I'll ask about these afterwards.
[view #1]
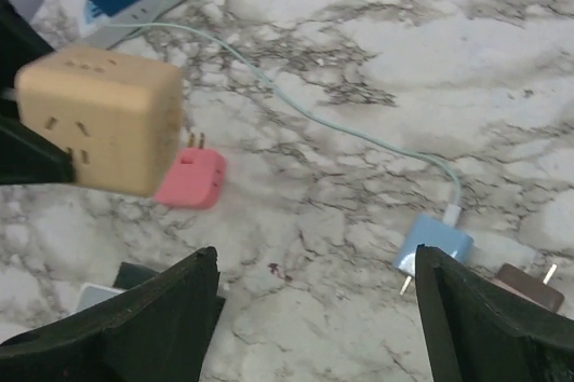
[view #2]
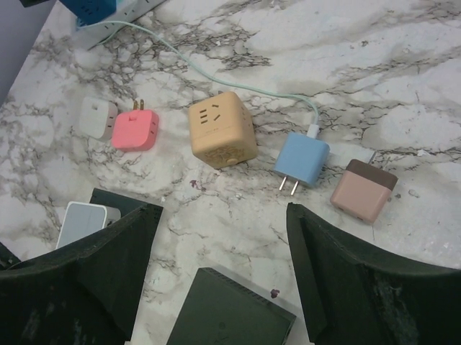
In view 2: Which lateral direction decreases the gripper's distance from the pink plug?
left
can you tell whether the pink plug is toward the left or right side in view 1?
left
